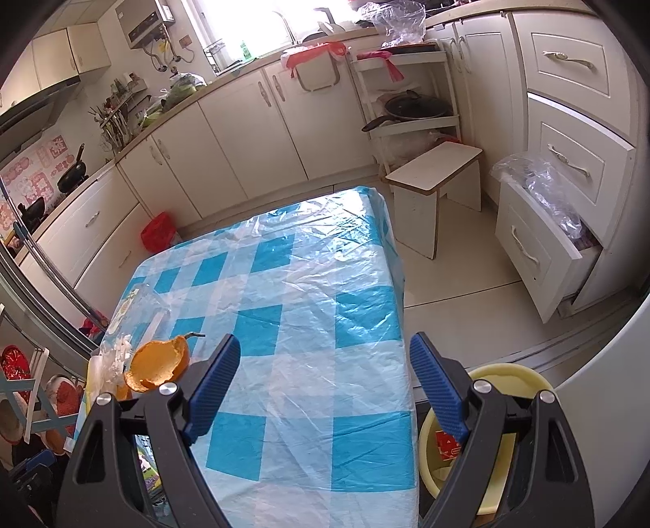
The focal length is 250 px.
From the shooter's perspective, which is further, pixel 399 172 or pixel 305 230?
pixel 399 172

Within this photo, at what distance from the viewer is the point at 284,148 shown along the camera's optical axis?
1134mm

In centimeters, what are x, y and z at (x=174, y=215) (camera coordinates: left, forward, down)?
(99.2, 140.6, -37.4)

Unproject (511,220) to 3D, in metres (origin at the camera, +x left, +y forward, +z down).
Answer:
(-0.484, 0.507, -0.134)

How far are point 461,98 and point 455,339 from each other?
85.4cm

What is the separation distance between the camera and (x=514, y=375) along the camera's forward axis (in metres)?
0.26

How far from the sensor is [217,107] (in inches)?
37.55

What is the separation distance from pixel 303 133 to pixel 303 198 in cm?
36.3

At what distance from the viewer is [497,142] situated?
567 mm

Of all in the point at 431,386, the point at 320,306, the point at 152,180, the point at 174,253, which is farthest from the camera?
the point at 152,180

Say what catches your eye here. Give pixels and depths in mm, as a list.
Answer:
- yellow basin (508, 439): 293 mm
- white stool (435, 191): 606 mm
- orange peel (161, 362): 216 mm

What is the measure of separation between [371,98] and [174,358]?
1078 mm

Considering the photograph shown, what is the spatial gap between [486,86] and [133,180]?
186.6 cm

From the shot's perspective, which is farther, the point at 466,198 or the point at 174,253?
the point at 466,198

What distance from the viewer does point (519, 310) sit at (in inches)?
21.20

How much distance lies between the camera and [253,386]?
0.19 m

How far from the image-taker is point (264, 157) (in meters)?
1.17

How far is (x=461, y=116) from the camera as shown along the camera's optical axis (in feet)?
2.42
